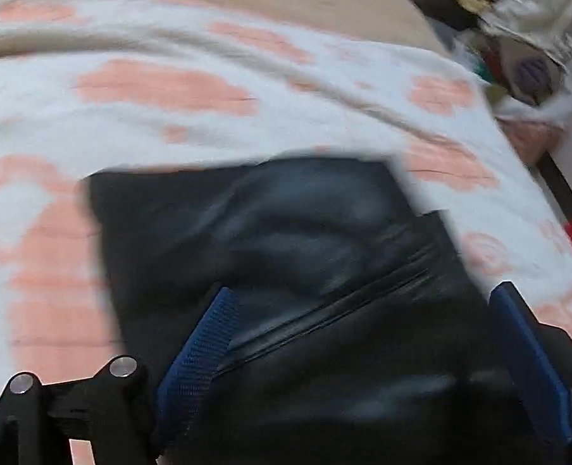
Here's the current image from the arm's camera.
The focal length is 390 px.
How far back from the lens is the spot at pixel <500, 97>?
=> About 1186 millimeters from the camera.
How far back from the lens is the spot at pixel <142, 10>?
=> About 371 millimeters from the camera.
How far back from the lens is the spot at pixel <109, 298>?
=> About 231 millimeters from the camera.
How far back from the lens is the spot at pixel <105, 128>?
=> About 294 millimeters from the camera.
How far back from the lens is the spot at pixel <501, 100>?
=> About 1187 millimeters from the camera.
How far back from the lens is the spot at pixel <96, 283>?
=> About 233 millimeters from the camera.
